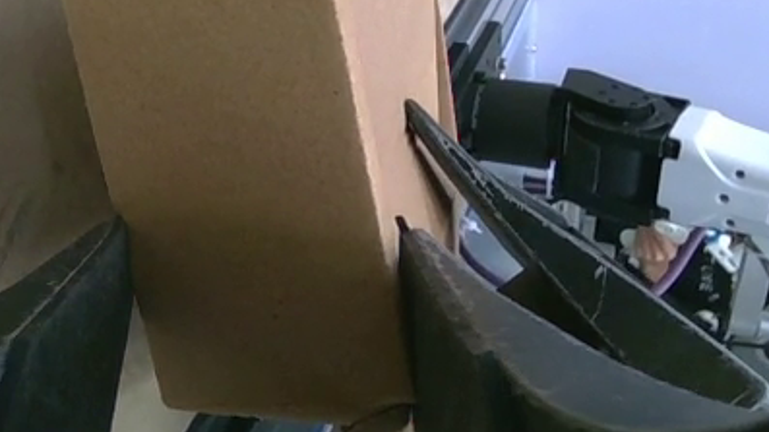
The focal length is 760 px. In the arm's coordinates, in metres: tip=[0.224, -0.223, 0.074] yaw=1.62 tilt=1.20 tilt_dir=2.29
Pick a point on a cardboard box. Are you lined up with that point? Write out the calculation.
Cardboard box: at (252, 20)
Where the gripper would land, going straight down: (13, 183)
Gap right in the picture ≈ -0.011 m (measured parallel to the ground, though from here the point appears right of the landing spot)
Gap up in the picture ≈ 0.043 m
Picture right, in the arm's axes = (cos(yaw), sin(yaw)) = (cos(1.62), sin(1.62)) = (-0.049, 0.999)
Picture up, in the arm's axes = (-sin(yaw), cos(yaw)) = (-0.999, -0.049)
Move = gap right × picture right + gap up × picture up = -0.011 × (-0.049, 0.999) + 0.043 × (-0.999, -0.049) = (-0.042, -0.013) m
Target = tip + move = (0.224, -0.223) + (-0.042, -0.013) = (0.182, -0.236) m
Length of the move = √((-0.042)² + (-0.013)²) = 0.044 m
Lined up (within 0.02 m)? 0.044 ≥ 0.02, so no
